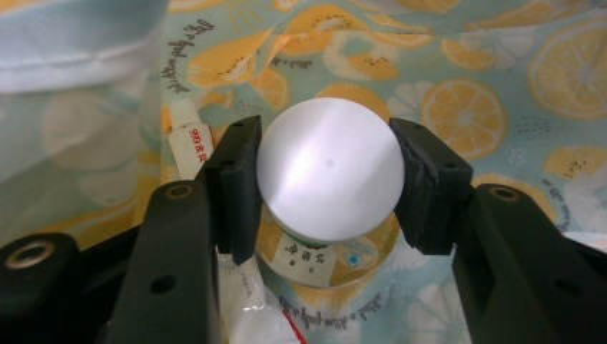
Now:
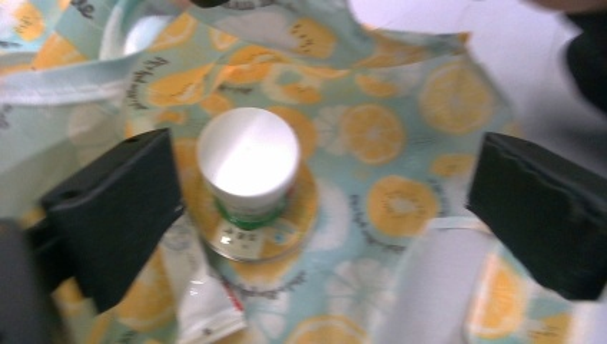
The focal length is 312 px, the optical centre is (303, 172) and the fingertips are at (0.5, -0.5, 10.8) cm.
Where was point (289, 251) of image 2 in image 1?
[365, 273]
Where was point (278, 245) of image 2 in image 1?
[353, 270]
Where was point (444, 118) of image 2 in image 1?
[567, 97]
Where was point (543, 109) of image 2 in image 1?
out of view
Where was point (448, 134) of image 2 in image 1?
[572, 119]
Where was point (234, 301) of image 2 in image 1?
[296, 334]
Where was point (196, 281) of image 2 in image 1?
[251, 308]
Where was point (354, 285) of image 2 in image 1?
[443, 317]
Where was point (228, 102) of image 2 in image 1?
[283, 79]
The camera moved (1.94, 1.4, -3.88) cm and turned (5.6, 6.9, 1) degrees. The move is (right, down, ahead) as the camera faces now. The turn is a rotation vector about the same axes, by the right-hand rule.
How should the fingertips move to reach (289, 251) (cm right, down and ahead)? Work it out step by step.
In image 1: (365, 273)
Lens distortion: small
Corrected for the turn = (365, 273) rotated by (-5.6, -6.9, -1) degrees = (330, 305)
Shift in y = 305 - 251 = 54 px
Pixels from centre = 305 - 172 = 133 px
Depth = (focal length * move down - pixels from centre * move ahead) / shift = (312 * 1.4 - 133 * (-3.88)) / 54 = (436.8 - (-516.04)) / 54 = 952.84 / 54 = 17.6 cm
Right of the camera = (x - centre x) * depth / focal length = (289 - 303) * 17.6 / 312 = -0.8 cm
Down from the camera = (y - centre y) * depth / focal length = (251 - 172) * 17.6 / 312 = 4.5 cm
From the fingertips = (right, down, depth) - fingertips = (-0.8, 4.5, 17.6) - (0.5, -0.5, 10.8) = (-1.3, 5.0, 6.8) cm
Between the fingers? no
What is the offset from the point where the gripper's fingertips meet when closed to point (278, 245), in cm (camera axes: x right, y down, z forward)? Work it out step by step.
In image 1: (353, 270)
Lens distortion: small
Corrected for the turn = (353, 270) rotated by (-5.6, -6.9, -1) degrees = (318, 303)
Shift in y = 303 - 245 = 58 px
Pixels from centre = 303 - 172 = 131 px
Depth = (focal length * move down - pixels from centre * move ahead) / shift = (312 * 1.4 - 131 * (-3.88)) / 58 = (436.8 - (-508.28)) / 58 = 945.08 / 58 = 16.3 cm
Right of the camera = (x - centre x) * depth / focal length = (278 - 303) * 16.3 / 312 = -1.3 cm
Down from the camera = (y - centre y) * depth / focal length = (245 - 172) * 16.3 / 312 = 3.8 cm
From the fingertips = (right, down, depth) - fingertips = (-1.3, 3.8, 16.3) - (0.5, -0.5, 10.8) = (-1.8, 4.3, 5.5) cm
Between the fingers? no
